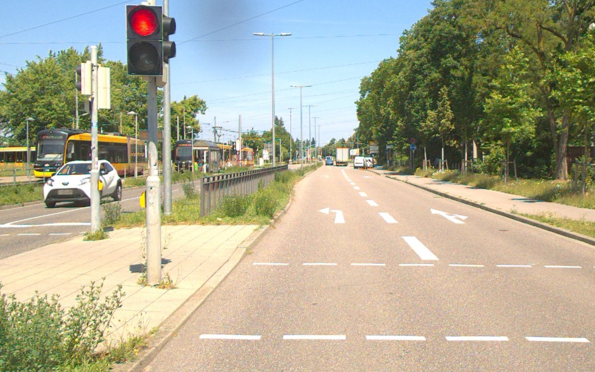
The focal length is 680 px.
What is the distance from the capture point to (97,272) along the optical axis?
874 cm

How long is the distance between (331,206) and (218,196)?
22.9 ft

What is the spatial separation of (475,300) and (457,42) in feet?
176

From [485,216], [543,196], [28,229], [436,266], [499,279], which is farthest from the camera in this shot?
[543,196]

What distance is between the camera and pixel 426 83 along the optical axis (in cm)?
5845

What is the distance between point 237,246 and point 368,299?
389 centimetres

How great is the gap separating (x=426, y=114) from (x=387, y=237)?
153 feet

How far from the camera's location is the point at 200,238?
12079mm

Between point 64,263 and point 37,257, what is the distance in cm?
134

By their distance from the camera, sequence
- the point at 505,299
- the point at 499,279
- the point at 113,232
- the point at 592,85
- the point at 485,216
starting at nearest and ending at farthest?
1. the point at 505,299
2. the point at 499,279
3. the point at 113,232
4. the point at 485,216
5. the point at 592,85

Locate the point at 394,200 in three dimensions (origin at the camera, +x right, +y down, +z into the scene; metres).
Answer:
(3.53, 0.52, 24.80)

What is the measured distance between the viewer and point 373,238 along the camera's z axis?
42.5ft

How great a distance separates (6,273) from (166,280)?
2.23 meters

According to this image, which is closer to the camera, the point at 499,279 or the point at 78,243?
the point at 499,279

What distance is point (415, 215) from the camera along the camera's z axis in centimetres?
1821

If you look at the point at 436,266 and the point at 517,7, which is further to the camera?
the point at 517,7

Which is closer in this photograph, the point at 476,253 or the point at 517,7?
the point at 476,253

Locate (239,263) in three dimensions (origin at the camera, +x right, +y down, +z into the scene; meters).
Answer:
(-0.81, 1.04, 9.78)

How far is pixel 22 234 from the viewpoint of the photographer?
14.9m

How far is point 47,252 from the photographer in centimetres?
1126

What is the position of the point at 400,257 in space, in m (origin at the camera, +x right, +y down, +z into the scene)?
(1.58, 1.05, 10.47)

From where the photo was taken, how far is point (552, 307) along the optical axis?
6.96m

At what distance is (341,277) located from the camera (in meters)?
8.82
